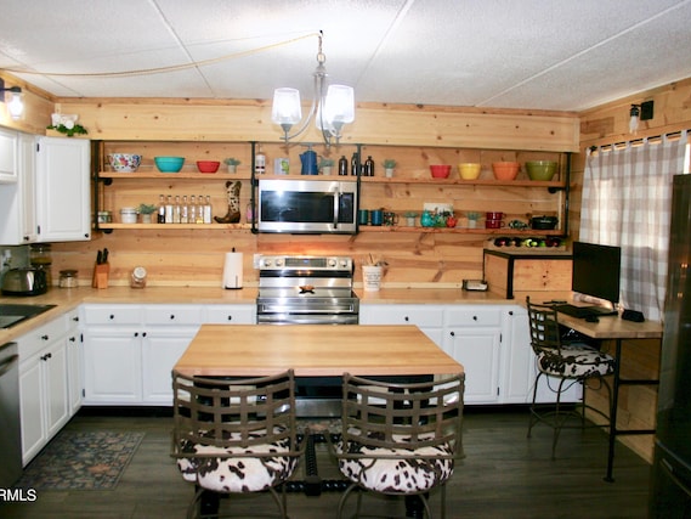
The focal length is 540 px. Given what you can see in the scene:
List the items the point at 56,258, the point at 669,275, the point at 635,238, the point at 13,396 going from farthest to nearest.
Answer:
the point at 56,258 > the point at 635,238 > the point at 13,396 > the point at 669,275

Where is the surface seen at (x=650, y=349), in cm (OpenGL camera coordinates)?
(202, -59, -363)

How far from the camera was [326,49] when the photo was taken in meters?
2.96

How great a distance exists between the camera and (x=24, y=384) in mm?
3017

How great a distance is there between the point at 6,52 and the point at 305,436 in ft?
8.93

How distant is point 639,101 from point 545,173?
0.91 metres

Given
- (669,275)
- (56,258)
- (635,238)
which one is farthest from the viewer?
(56,258)

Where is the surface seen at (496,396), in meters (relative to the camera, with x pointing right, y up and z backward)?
(1.17, -1.07, -4.25)

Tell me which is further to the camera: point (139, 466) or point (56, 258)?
point (56, 258)

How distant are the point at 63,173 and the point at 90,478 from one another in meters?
2.19

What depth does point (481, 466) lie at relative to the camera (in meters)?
3.37

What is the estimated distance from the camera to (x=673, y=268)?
238cm

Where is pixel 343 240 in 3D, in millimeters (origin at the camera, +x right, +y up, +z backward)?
(-22, 165, -4633)

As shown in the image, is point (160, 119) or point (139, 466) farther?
point (160, 119)

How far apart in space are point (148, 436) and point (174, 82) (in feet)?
7.99

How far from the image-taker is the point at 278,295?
429cm

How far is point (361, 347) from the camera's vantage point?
2.66 meters

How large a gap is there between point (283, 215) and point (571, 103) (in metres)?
2.39

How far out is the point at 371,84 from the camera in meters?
3.76

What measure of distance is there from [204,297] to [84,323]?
866 millimetres

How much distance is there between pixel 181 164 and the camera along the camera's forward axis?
431 centimetres

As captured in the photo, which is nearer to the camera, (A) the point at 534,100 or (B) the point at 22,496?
(B) the point at 22,496

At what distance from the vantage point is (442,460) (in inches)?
83.0
